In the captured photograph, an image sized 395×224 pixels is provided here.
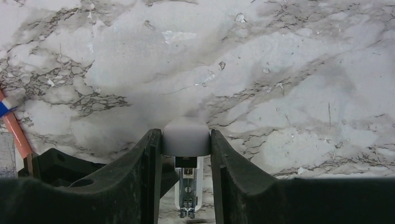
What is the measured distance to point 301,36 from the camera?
0.715 ft

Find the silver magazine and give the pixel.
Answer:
(188, 190)

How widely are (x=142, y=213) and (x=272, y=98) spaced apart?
0.597 ft

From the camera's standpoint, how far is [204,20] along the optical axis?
22.5cm

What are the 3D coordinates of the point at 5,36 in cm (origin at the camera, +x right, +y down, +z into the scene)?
(-20.5, -8.0, 25.5)

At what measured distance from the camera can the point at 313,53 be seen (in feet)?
0.72

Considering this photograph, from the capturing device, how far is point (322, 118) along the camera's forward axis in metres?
0.23

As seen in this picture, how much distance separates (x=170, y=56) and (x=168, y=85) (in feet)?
0.10

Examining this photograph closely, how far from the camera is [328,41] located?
216mm

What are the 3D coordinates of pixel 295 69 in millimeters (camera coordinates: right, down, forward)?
(90, -40, 226)

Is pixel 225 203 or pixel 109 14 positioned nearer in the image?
pixel 225 203

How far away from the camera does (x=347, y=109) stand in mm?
230

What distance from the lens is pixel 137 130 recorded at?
265 mm

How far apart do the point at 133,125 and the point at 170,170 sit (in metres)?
0.06

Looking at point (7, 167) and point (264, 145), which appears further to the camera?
point (264, 145)

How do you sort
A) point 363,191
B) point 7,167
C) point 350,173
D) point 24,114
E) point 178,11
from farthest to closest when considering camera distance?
point 24,114 > point 350,173 > point 178,11 > point 7,167 > point 363,191

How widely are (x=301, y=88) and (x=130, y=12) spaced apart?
0.581 feet

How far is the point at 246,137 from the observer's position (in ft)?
0.82
